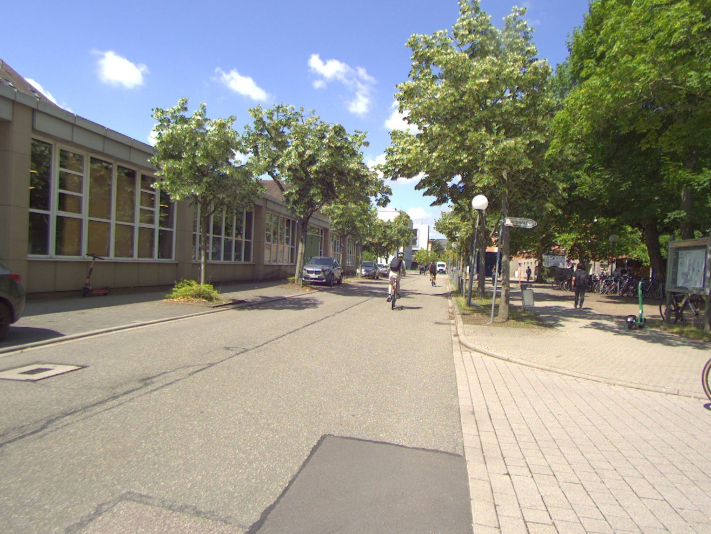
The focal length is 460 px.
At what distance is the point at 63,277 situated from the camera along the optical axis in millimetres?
12514

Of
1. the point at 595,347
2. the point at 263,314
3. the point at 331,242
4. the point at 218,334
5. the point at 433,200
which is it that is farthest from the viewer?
the point at 331,242

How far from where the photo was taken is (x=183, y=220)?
17.8 m

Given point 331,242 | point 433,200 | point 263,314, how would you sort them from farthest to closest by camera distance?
point 331,242 → point 433,200 → point 263,314

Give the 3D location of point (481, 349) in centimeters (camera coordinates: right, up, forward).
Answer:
(214, -136, 797)

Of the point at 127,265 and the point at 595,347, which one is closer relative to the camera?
the point at 595,347

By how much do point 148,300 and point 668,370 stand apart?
10.8 meters

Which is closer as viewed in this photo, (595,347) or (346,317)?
(595,347)

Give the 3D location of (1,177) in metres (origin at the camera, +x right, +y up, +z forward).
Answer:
(-8.34, 2.03, 10.30)

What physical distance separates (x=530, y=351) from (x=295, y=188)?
17063 millimetres

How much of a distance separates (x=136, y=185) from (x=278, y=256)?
49.0 ft

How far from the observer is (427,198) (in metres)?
24.4

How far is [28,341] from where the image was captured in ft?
20.9

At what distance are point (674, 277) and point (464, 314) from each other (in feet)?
17.0

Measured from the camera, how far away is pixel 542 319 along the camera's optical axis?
11.9 metres

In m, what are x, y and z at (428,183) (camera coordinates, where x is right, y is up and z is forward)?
(3.75, 4.16, 24.18)

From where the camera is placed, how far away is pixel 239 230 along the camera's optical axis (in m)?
24.0

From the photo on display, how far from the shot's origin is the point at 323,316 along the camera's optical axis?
1083cm

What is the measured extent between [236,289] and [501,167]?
31.9ft

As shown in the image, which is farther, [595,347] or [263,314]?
[263,314]

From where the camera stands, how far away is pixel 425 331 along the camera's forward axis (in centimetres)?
957

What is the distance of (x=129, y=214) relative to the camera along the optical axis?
1542 cm

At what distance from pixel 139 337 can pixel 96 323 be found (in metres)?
1.55
